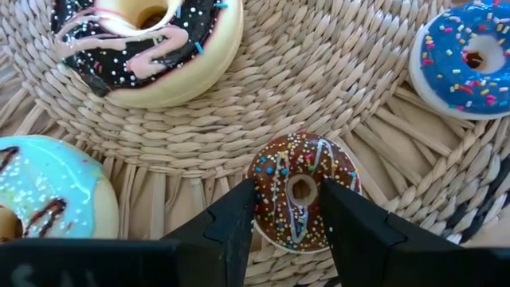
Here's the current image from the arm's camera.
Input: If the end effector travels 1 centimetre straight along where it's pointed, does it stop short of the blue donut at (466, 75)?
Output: yes
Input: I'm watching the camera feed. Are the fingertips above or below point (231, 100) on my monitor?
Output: In the photo, the fingertips are below point (231, 100).
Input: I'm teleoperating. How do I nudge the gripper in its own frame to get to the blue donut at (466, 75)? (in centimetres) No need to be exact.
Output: Go 9 centimetres right, 5 centimetres up and 3 centimetres forward.
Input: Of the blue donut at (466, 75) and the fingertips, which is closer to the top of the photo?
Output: The blue donut at (466, 75) is closer to the top edge than the fingertips.
